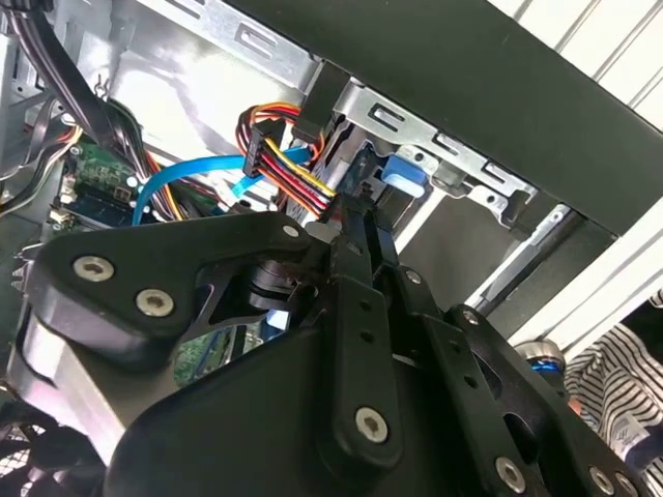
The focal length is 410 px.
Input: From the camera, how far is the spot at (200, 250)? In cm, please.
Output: It's roughly 8.8 cm from the lens.
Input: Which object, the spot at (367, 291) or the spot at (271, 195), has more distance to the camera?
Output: The spot at (271, 195), by depth.
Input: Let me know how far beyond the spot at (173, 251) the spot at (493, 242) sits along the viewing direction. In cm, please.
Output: It's 11.0 cm deeper.
